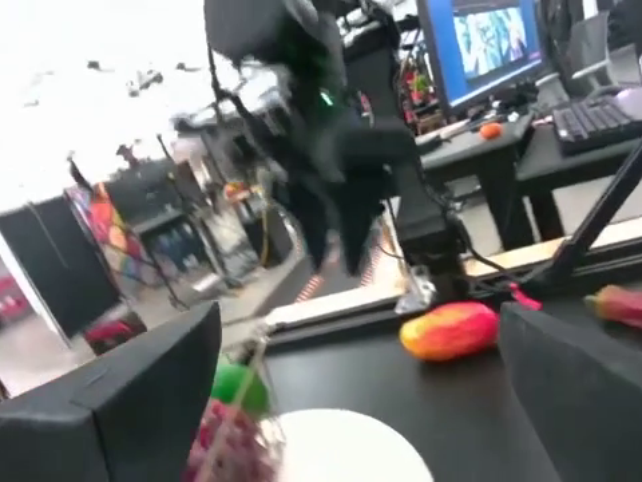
Is it point [201, 324] or point [121, 418] that's farther from the camera? Format: JSON
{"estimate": "point [201, 324]"}
Quick one: point [479, 24] or point [118, 295], which is farther out from the camera? Format: JSON
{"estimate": "point [118, 295]"}
So which is further, point [226, 406] or point [376, 315]? Format: JSON
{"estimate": "point [376, 315]"}
